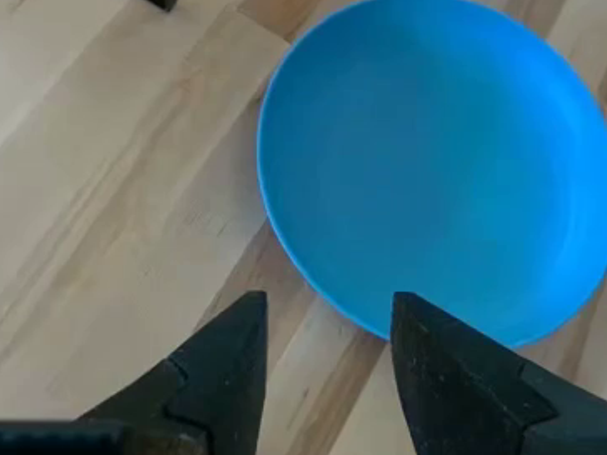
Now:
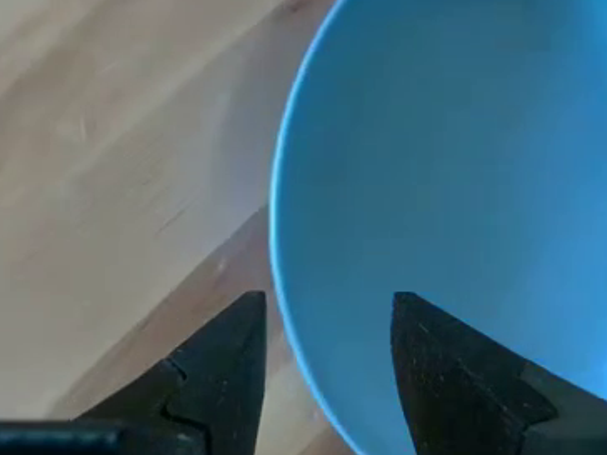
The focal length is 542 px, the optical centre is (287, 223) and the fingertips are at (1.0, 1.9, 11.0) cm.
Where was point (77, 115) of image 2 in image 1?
[155, 190]
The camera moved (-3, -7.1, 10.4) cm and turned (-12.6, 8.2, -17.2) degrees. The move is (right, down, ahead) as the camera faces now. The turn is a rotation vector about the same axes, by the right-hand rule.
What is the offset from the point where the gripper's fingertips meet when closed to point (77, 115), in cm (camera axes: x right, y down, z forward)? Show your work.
In image 1: (155, 190)
Lens distortion: small
Without the rotation = (155, 190) rotated by (12.6, -8.2, 17.2) degrees = (98, 9)
Parallax in y = 9 - 115 = -106 px
Pixels from centre = 9 - 223 = -214 px
Depth = (focal length * move down - pixels from centre * move ahead) / parallax = (542 * (-7.1) - (-214) * 10.4) / (-106) = (-3848.2 - (-2225.6)) / (-106) = -1622.6 / (-106) = 15.3 cm
Right of the camera = (x - centre x) * depth / focal length = (77 - 287) * 15.3 / 542 = -5.9 cm
Down from the camera = (y - centre y) * depth / focal length = (115 - 223) * 15.3 / 542 = -3.0 cm
From the fingertips = (right, down, depth) - fingertips = (-5.9, -3.0, 15.3) - (1.0, 1.9, 11.0) = (-6.9, -4.9, 4.3) cm
Between the fingers? no
